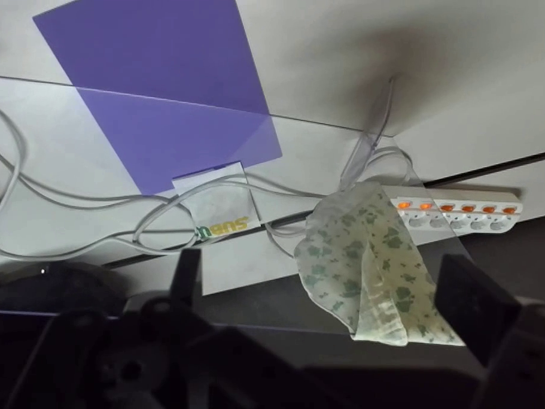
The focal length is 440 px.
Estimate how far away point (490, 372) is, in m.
0.086
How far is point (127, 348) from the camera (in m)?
0.111
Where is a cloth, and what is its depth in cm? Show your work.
Location: (393, 258)
Edges: (320, 307), (421, 255)
Size in the image = sqrt((421 - 320)^2 + (307 - 255)^2) = 114 px
Real size: about 11.7 cm
Distance from the camera = focal length * real size / size in the image = 440 * 11.7 / 114 = 45.2 cm
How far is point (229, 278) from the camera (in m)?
0.963
